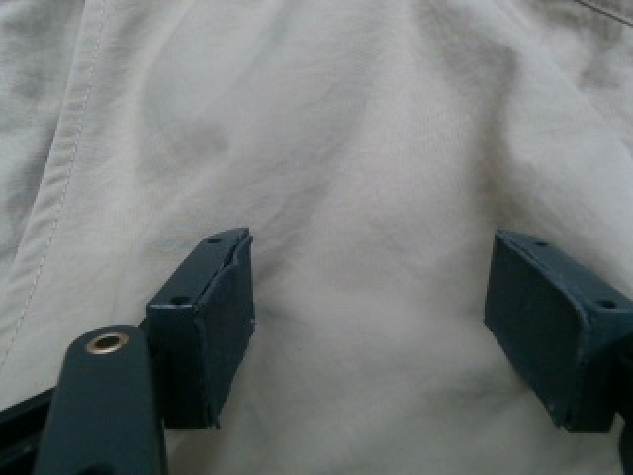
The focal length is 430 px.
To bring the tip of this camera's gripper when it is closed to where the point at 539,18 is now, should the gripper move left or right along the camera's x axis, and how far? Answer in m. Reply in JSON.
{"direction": "right", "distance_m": 0.073}

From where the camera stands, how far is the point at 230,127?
0.438ft

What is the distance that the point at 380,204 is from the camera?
12.4cm

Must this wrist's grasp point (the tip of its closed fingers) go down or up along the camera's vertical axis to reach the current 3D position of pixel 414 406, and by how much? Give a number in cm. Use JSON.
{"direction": "down", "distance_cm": 2.6}

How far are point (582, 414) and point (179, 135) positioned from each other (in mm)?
131

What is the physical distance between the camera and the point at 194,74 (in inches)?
6.06

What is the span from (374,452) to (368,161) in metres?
0.075

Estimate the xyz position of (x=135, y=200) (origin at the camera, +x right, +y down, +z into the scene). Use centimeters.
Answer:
(-5.2, -1.1, 12.4)

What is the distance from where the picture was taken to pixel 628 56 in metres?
0.151

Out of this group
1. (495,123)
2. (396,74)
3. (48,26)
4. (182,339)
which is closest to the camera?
(182,339)

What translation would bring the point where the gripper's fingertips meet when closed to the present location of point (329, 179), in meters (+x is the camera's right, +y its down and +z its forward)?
(-0.009, -0.023, 0.004)

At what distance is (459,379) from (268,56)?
4.80 inches

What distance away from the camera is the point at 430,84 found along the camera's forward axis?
142 millimetres

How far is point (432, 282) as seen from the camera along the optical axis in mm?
97

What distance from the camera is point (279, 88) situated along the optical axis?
138mm

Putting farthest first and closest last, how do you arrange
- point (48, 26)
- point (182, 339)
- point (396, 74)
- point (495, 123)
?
point (48, 26) → point (396, 74) → point (495, 123) → point (182, 339)

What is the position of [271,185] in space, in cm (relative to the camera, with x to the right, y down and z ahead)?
(-1.2, -1.4, 11.5)

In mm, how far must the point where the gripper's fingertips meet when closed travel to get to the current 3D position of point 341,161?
31

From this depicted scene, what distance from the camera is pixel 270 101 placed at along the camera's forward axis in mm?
134

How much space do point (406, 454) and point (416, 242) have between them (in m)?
0.050

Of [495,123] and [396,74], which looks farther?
[396,74]

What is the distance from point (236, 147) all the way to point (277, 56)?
1.80 inches

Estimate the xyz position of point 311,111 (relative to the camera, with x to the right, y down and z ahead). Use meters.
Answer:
(-0.001, -0.038, 0.130)

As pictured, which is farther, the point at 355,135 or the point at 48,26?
the point at 48,26

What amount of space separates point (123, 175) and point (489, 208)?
10.2 centimetres

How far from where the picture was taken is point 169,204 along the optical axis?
122 millimetres
